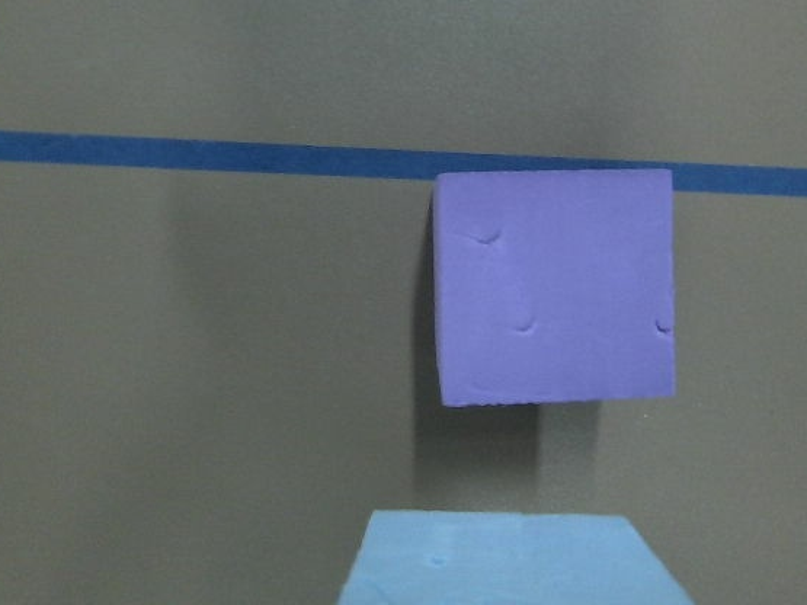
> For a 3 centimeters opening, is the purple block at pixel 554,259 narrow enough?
No
